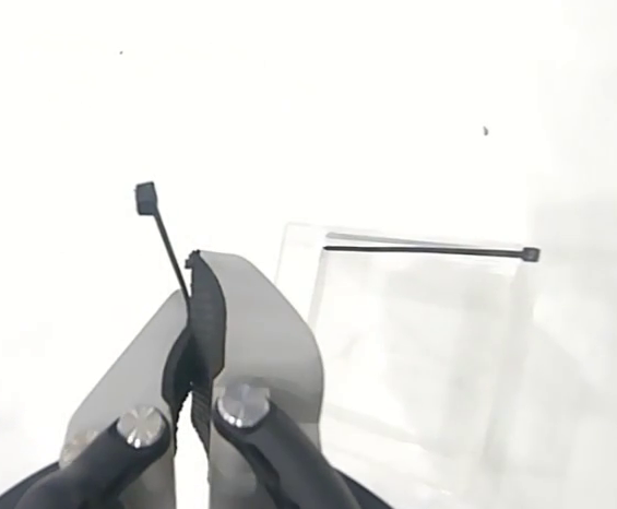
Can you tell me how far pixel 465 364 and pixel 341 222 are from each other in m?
0.087

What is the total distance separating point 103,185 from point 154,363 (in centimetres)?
27.1

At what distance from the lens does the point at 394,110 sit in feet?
0.853

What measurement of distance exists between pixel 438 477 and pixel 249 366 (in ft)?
0.560

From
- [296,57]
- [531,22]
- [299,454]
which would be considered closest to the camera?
[299,454]

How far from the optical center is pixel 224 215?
0.946 ft

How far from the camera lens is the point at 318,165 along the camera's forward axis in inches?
10.67

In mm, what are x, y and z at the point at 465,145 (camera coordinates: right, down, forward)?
(67, -47, 246)

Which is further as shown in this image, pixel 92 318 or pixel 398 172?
pixel 92 318

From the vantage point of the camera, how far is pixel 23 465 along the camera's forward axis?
12.75 inches

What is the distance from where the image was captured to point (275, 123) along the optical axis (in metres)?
0.284

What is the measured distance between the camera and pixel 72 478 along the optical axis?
6.5 centimetres

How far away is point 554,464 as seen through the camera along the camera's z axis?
21.4 centimetres

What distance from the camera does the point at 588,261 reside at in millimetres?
222

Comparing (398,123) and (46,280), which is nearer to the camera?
(398,123)

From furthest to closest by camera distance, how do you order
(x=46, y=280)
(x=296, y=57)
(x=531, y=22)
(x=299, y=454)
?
(x=46, y=280)
(x=296, y=57)
(x=531, y=22)
(x=299, y=454)

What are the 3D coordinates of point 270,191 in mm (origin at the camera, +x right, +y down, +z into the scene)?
(-21, -34, 280)

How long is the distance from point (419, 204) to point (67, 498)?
0.212 meters

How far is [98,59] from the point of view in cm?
34.5

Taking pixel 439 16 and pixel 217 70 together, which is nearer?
pixel 439 16

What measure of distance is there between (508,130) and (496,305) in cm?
7.5

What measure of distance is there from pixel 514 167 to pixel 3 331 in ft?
1.167

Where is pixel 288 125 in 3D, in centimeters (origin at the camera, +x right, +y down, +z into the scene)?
(-1.2, -7.0, 28.1)
